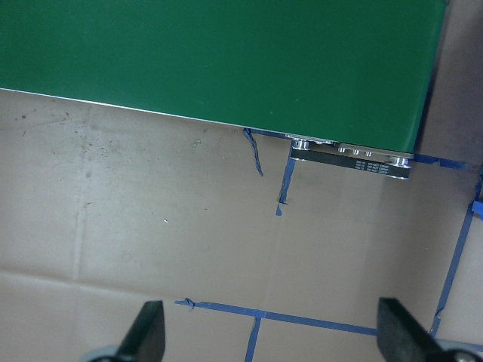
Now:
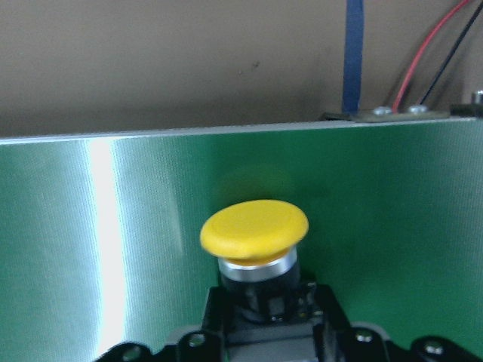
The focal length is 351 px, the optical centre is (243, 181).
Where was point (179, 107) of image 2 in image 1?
out of view
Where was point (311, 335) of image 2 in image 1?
on the gripper
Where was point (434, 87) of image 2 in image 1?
out of view
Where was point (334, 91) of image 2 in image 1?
out of view
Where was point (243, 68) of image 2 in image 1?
out of view
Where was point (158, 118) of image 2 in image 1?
out of view
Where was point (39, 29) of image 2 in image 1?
out of view
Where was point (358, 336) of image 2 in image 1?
on the gripper
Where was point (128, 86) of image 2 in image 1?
out of view
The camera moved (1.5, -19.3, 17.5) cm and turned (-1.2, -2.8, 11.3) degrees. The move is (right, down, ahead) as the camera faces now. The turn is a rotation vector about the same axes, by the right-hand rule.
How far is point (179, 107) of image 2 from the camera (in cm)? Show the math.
Same point in image 1: out of view, so can't triangulate
Depth by eye ~ 21.9 cm
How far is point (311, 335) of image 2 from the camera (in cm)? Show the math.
Same point in image 1: it moves with the camera, so can't triangulate
Depth by eye ~ 11.6 cm
